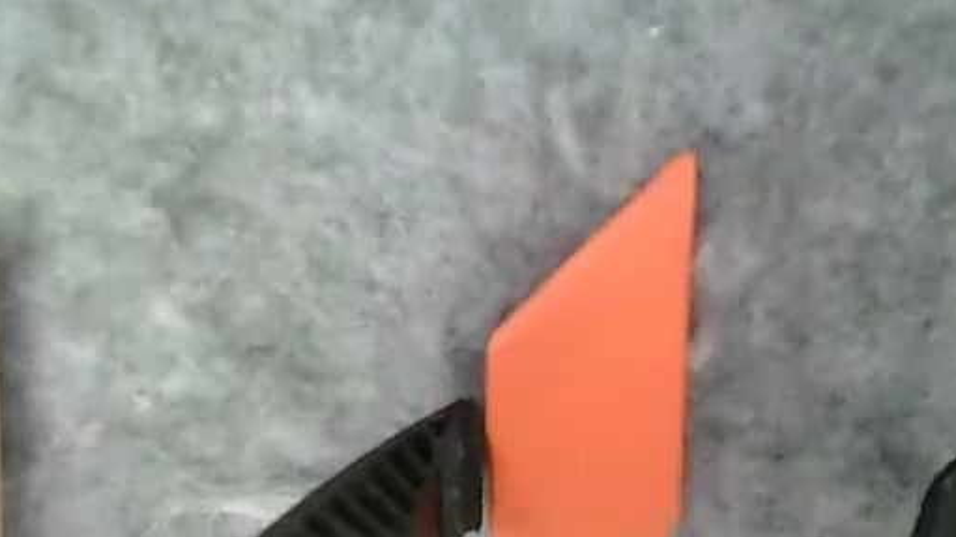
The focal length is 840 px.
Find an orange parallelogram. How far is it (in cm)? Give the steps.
Position in the image: (597, 410)
Edge pixels: (485, 408), (685, 417)
Size in the image = √((685 - 485)² + (417 - 408)²) = 200 px
Physical size ≈ 2.7 cm
Depth = focal length × physical size / size in the image = 840 × 2.7 / 200 = 11.3 cm
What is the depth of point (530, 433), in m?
0.113
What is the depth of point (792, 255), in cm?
11.3
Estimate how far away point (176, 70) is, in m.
0.105
